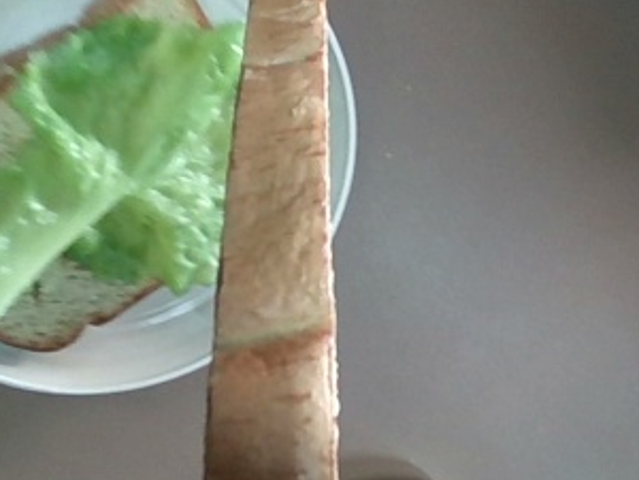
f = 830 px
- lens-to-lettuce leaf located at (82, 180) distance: 27.7 centimetres
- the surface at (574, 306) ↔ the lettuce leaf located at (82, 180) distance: 34.7 centimetres
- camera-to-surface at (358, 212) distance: 41.3 centimetres
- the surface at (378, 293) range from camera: 44.0 centimetres
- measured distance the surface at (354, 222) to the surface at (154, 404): 13.1 centimetres
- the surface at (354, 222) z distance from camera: 41.4 centimetres
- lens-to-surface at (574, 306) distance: 52.0 centimetres
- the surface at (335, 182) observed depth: 36.7 centimetres
